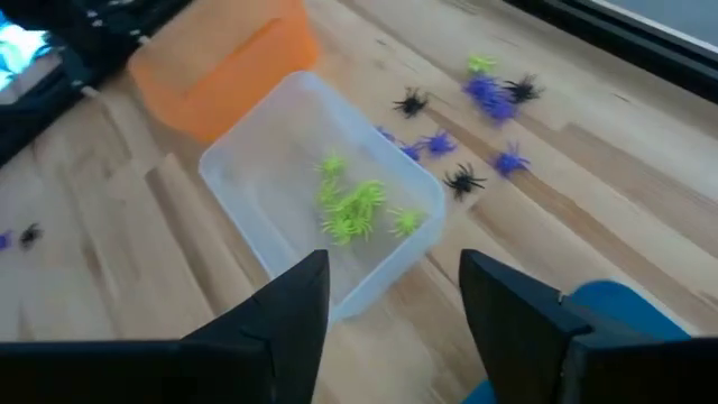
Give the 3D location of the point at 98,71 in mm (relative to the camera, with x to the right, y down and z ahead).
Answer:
(-379, -185, 509)

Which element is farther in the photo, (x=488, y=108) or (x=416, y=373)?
(x=488, y=108)

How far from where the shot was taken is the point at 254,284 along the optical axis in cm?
32.6

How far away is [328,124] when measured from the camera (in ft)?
1.197

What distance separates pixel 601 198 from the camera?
0.866 ft

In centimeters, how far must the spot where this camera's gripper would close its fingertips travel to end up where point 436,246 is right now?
18.6

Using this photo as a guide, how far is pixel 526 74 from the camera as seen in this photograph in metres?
0.320

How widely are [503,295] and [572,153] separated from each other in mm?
250

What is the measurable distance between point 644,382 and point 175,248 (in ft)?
1.305

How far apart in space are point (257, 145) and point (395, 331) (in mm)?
206

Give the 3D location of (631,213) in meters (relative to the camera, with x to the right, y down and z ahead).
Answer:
(0.187, 0.008, 0.254)

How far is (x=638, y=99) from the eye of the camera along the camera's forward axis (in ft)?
0.924

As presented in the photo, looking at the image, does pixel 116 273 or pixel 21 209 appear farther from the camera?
pixel 21 209

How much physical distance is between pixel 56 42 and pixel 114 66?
17.0cm

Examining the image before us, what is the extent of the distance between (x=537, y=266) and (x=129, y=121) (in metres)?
0.505

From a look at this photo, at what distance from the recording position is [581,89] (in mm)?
299

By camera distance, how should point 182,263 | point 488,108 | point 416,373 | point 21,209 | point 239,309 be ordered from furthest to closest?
point 21,209
point 182,263
point 488,108
point 416,373
point 239,309

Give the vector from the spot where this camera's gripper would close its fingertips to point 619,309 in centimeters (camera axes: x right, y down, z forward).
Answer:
(12.0, 3.7, 7.6)

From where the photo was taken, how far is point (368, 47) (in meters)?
0.390

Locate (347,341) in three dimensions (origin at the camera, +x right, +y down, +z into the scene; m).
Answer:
(-0.015, 0.108, 0.282)

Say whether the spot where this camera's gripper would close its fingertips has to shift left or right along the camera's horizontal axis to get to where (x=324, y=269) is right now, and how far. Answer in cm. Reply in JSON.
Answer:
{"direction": "left", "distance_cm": 2.1}

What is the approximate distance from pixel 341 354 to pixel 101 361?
0.266 metres

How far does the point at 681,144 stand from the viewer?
0.260 m

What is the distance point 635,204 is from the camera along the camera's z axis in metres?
0.255

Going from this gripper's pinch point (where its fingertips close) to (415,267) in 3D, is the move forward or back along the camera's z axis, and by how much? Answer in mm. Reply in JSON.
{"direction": "forward", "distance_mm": 178}

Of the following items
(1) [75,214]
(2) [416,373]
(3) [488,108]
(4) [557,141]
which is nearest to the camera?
(2) [416,373]
